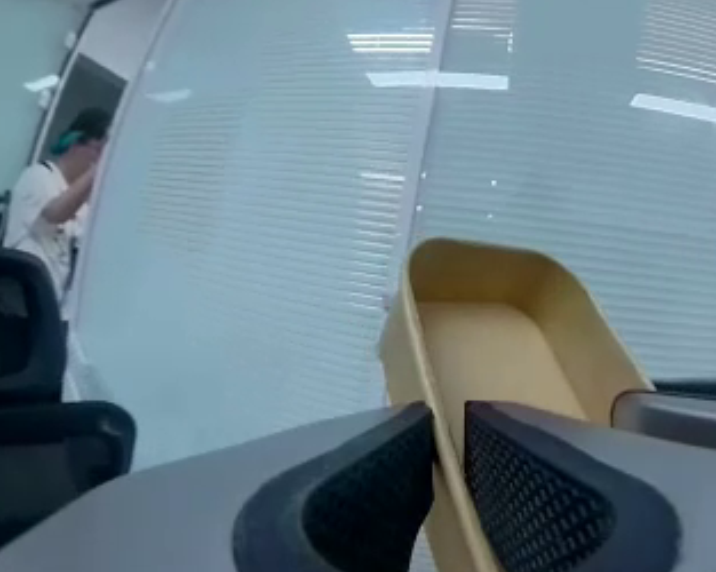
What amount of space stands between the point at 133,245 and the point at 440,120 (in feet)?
3.026

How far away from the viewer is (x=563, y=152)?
22.22 inches

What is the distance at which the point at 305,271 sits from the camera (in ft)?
2.499

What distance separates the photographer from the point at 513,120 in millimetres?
602

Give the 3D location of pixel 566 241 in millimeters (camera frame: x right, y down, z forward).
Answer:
(390, -77, 569)

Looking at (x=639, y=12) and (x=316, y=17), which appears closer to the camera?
(x=639, y=12)

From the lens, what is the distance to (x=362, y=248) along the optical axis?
71.4 cm

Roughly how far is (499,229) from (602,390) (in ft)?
1.741

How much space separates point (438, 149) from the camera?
2.166 ft

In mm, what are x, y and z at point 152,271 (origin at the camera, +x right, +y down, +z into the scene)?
(-573, -27, 941)

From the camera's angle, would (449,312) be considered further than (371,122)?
No

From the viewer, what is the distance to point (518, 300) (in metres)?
0.166

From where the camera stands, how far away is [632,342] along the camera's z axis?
522 millimetres

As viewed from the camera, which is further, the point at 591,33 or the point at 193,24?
the point at 193,24

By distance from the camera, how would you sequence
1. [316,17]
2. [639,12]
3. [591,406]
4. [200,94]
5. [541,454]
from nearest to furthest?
[541,454], [591,406], [639,12], [316,17], [200,94]

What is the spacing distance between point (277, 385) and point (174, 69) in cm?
101.5

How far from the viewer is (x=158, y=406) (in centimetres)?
92.5

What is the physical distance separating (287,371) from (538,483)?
742 millimetres

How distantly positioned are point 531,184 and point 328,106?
1.657 feet

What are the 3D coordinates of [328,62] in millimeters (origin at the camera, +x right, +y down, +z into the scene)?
(-98, -550, 767)

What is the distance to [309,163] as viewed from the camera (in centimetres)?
77.0

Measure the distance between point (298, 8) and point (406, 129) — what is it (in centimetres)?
55.6

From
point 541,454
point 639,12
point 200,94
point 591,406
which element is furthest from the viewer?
point 200,94
